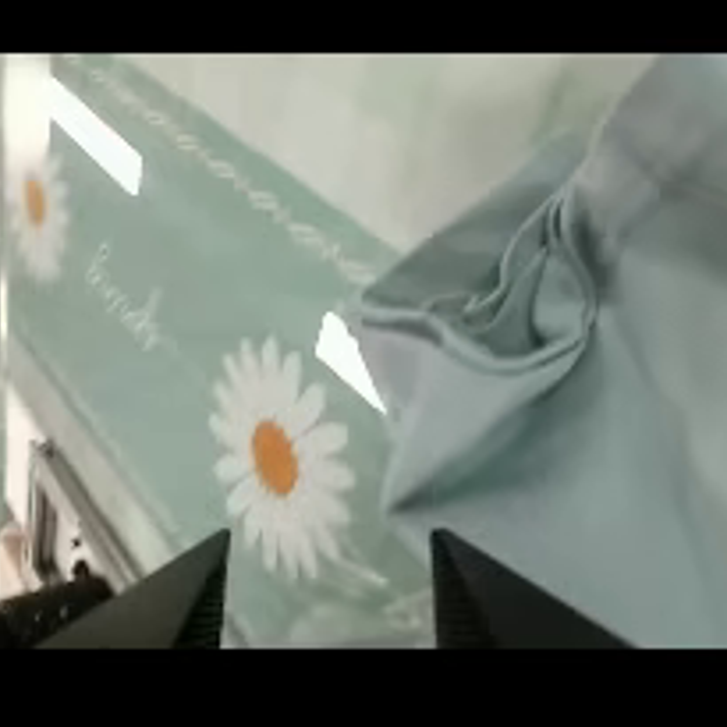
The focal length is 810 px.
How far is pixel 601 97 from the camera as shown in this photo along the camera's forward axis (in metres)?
0.240

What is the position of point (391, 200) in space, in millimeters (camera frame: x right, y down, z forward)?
(11, -62, 314)

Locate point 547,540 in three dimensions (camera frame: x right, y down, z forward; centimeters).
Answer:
(6.3, 6.1, 28.1)

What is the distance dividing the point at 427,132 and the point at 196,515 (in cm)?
29.5

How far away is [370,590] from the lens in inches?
14.46

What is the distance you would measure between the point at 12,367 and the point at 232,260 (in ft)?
1.406

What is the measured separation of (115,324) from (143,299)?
52 millimetres

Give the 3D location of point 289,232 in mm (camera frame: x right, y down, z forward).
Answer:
(-34, -59, 367)

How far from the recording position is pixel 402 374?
302 millimetres

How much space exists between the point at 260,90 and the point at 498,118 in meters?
0.137

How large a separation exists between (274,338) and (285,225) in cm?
5.6

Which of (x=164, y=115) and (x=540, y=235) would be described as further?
(x=164, y=115)

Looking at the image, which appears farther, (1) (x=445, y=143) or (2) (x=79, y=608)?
(2) (x=79, y=608)

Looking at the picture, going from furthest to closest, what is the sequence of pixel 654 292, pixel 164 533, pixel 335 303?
1. pixel 164 533
2. pixel 335 303
3. pixel 654 292

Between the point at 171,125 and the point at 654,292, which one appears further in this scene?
the point at 171,125

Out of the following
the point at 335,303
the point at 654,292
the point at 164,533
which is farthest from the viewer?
the point at 164,533

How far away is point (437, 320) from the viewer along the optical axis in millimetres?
282

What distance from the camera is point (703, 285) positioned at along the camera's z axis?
0.229 meters

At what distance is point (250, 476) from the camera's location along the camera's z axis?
435mm

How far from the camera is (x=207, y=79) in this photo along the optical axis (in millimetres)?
395

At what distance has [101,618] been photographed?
137mm

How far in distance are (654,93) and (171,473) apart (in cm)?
37.6

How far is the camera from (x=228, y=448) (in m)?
0.447
